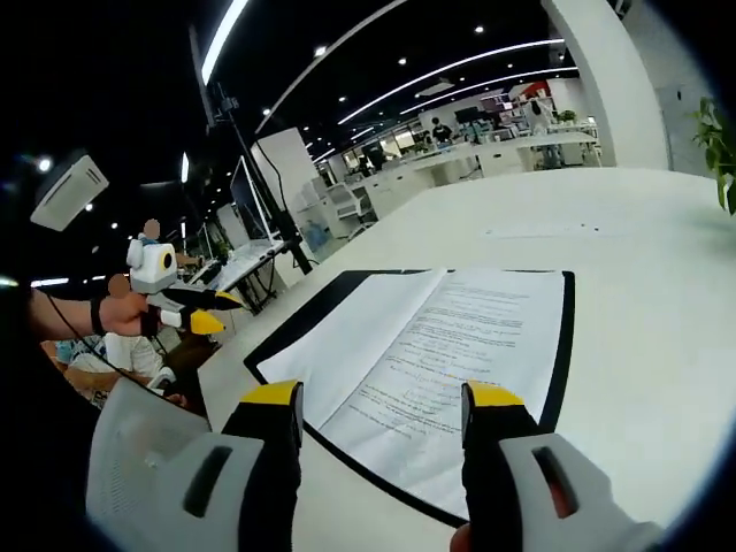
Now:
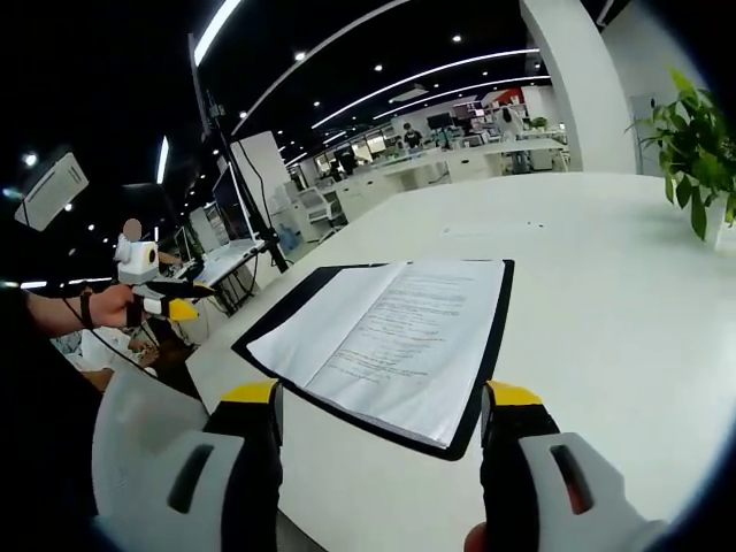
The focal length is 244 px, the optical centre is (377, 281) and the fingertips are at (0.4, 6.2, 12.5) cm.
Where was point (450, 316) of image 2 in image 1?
[504, 348]
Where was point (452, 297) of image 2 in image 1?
[506, 321]
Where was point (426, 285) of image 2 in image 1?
[472, 303]
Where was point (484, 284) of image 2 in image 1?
[543, 304]
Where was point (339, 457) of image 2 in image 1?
[359, 522]
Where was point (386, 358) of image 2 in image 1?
[423, 403]
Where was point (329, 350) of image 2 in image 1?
[351, 383]
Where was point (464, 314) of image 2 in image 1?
[521, 345]
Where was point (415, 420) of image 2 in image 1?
[454, 498]
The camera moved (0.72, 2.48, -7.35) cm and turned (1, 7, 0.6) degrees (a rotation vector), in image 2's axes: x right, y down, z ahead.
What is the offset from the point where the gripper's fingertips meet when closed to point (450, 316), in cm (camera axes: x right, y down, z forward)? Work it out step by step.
In image 1: (504, 348)
Lens distortion: too large to triangulate
Depth ≈ 29.8 cm
Right of the camera ≈ 9.3 cm
Down from the camera ≈ 4.5 cm
From the fingertips = (right, down, depth) - fingertips = (9.3, 4.5, 29.8) - (0.4, 6.2, 12.5) = (8.9, -1.7, 17.3) cm
Is that point where the fingertips would close? no
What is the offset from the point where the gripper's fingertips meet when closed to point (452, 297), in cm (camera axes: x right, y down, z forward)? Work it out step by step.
In image 1: (506, 321)
Lens distortion: too large to triangulate
Depth ≈ 33.0 cm
Right of the camera ≈ 10.5 cm
Down from the camera ≈ 2.2 cm
From the fingertips = (right, down, depth) - fingertips = (10.5, 2.2, 33.0) - (0.4, 6.2, 12.5) = (10.1, -4.0, 20.5) cm
Is that point where the fingertips would close? no
